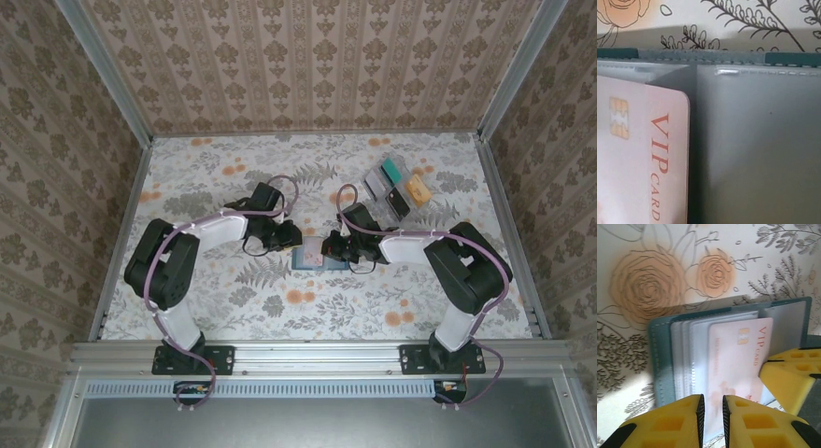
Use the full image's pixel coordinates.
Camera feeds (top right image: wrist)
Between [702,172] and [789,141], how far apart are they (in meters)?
0.026

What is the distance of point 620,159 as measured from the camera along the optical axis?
0.106m

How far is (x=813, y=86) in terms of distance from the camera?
2.89 inches

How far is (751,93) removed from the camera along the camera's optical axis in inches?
3.19

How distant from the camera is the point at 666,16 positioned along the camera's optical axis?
0.333 ft

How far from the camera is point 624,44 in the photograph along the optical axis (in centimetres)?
11.4

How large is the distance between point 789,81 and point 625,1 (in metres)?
0.062

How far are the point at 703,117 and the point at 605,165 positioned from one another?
0.042 metres

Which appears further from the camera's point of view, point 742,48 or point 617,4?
point 617,4

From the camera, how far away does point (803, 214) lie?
0.259 ft

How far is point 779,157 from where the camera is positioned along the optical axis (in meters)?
0.080

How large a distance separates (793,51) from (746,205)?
0.038m

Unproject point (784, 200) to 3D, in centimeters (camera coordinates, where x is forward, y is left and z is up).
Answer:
(8.1, -1.7, -2.0)

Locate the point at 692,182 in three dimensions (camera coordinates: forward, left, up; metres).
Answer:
(0.096, 0.005, -0.019)

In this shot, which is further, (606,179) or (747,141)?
(606,179)

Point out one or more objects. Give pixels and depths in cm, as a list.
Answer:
- card holder (820, 197): 7.6 cm

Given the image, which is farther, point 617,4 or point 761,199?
point 617,4

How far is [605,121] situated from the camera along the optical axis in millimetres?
108
